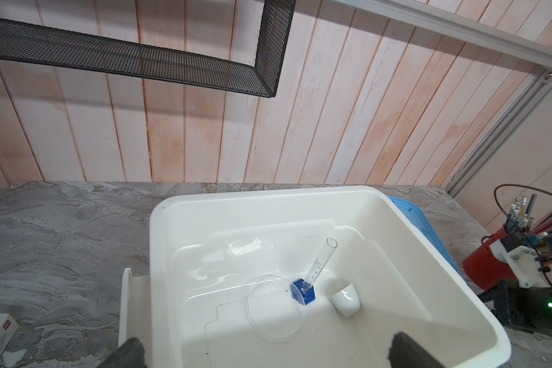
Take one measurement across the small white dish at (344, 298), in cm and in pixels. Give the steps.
True size ≈ 4.1 cm
Edges: (340, 290), (354, 313)
Apparent size = √((354 - 340)² + (313 - 290)²) = 27 px
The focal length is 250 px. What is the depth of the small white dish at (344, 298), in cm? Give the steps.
Distance from the camera = focal length × true size / apparent size = 250 × 4.1 / 27 = 38.0 cm
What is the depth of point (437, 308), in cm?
30.1
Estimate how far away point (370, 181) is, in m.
0.728
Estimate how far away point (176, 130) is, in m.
0.484
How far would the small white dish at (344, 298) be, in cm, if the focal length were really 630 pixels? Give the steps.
Distance from the camera = focal length × true size / apparent size = 630 × 4.1 / 27 = 95.7 cm
